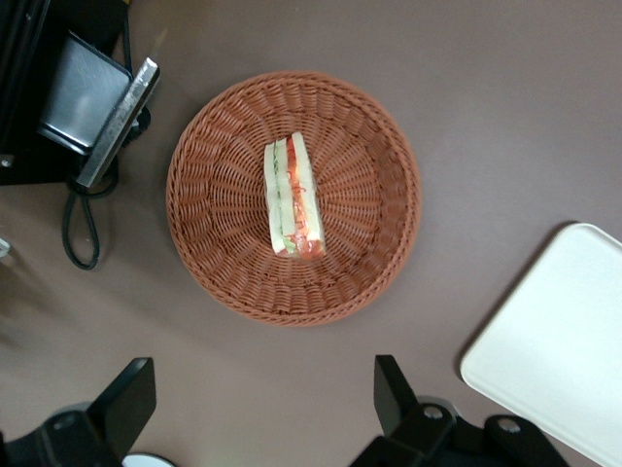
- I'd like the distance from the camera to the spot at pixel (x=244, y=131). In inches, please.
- 18.1in
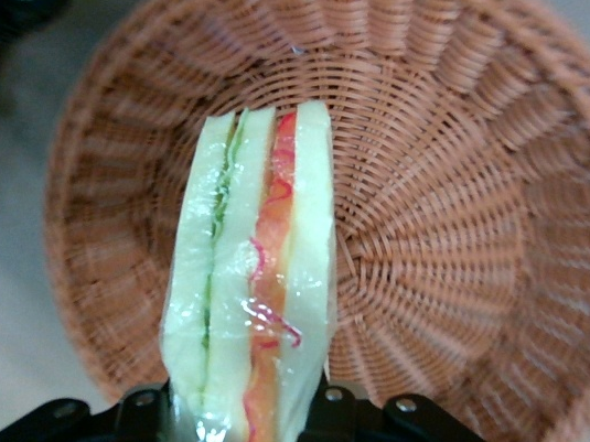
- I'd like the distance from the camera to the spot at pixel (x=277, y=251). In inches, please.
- 4.9in
